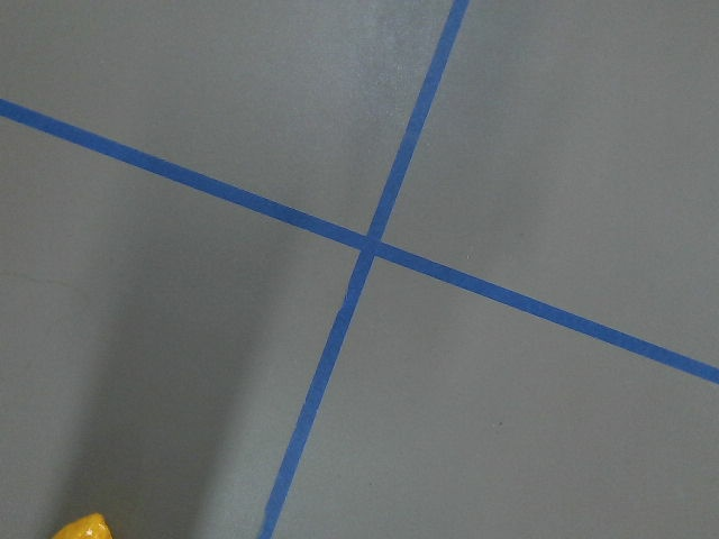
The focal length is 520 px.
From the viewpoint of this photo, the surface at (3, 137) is 316 mm away.
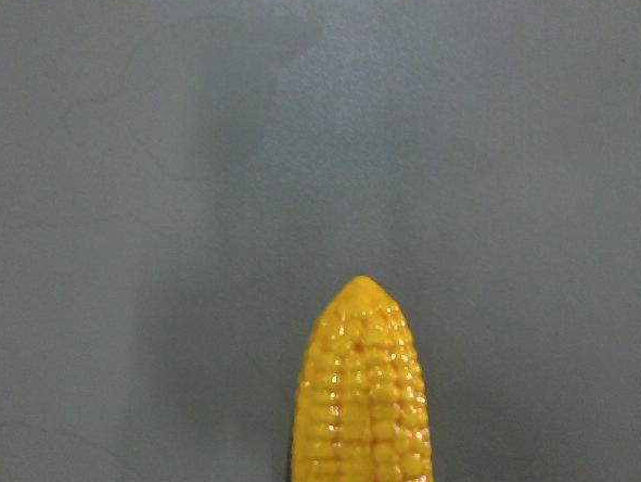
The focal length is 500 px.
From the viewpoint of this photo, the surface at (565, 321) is 184 mm away.
